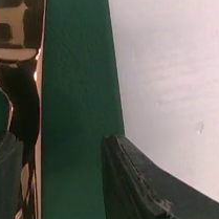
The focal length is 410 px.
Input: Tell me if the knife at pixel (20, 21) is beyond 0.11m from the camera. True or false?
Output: true
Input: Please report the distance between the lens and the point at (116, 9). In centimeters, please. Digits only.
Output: 15.9
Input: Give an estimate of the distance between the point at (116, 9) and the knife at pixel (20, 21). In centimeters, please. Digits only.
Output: 3.9
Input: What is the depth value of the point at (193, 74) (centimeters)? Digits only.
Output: 17.9
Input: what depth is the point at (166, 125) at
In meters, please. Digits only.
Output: 0.182
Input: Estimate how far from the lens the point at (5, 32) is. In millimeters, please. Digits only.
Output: 142
